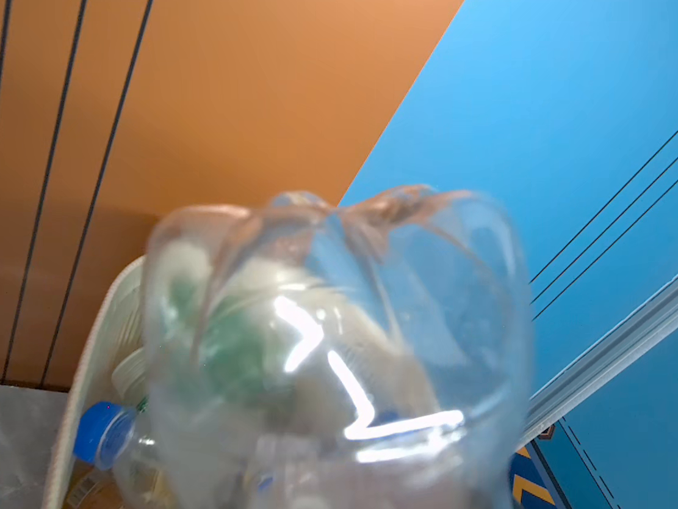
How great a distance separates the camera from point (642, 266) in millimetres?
597

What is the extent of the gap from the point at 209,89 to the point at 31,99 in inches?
4.92

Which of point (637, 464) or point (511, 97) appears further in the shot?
point (637, 464)

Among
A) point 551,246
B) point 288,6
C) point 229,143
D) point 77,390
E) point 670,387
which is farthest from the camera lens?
point 670,387

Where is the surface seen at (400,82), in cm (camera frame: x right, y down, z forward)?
(5.4, -14.1, 36.2)

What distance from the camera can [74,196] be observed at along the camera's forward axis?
0.37m

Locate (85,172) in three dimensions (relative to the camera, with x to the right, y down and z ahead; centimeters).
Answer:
(-21.0, -6.4, 35.7)

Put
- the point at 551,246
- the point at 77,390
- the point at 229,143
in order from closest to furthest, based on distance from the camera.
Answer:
the point at 77,390, the point at 229,143, the point at 551,246

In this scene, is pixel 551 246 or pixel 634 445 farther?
pixel 634 445

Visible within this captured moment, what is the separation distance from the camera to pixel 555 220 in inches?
19.83

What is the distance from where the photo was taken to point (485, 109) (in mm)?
393

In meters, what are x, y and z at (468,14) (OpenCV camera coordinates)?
(0.108, -0.185, 0.338)

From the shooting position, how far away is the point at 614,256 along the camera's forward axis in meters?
0.57

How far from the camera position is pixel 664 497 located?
1.953 ft

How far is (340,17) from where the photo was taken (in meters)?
0.32

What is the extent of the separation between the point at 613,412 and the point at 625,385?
49 millimetres

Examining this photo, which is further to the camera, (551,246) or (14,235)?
(551,246)

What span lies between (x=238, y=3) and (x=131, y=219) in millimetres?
202

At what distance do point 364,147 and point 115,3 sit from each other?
8.38 inches

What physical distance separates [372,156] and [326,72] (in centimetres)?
8.7

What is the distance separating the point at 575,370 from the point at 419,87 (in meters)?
0.61

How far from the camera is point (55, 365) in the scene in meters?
0.48

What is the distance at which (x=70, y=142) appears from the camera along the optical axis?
34.0 centimetres
